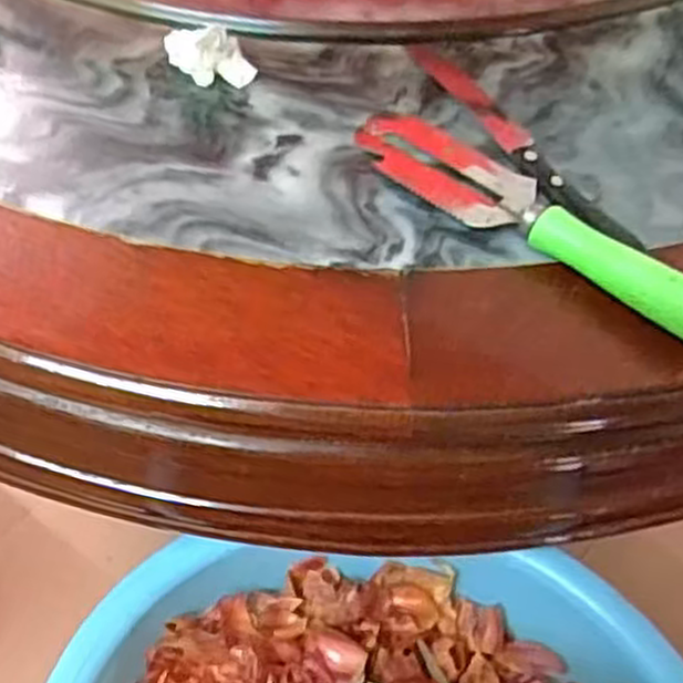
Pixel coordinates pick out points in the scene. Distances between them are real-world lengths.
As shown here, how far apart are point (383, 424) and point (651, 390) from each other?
0.400 feet

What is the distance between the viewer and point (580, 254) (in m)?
0.423

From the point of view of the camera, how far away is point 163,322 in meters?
0.395

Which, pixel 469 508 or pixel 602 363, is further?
pixel 469 508

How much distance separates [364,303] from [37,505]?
2.869 ft

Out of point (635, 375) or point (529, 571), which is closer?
point (635, 375)

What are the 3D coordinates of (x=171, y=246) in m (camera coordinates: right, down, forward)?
(-0.083, -0.045, 0.422)

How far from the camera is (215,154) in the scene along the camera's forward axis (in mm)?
462

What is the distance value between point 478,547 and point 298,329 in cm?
16.7

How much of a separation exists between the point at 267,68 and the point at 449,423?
9.38 inches

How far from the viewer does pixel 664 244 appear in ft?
1.490

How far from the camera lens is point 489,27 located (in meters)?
0.510

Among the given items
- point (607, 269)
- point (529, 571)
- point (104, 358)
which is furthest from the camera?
point (529, 571)

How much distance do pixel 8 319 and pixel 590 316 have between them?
26.7 centimetres

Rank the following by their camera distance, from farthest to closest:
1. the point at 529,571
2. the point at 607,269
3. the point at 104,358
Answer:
1. the point at 529,571
2. the point at 607,269
3. the point at 104,358

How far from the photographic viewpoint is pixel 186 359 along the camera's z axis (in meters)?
0.385

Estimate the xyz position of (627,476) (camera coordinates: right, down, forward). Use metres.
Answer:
(0.142, 0.070, 0.454)

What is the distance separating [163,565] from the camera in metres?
0.453

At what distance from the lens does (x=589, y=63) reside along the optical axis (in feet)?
1.729

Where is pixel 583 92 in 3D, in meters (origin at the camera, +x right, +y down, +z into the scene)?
(0.127, -0.131, 0.512)

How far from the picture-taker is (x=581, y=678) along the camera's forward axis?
48.6cm

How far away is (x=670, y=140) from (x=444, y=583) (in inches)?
10.45

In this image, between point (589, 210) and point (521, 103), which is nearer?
point (589, 210)
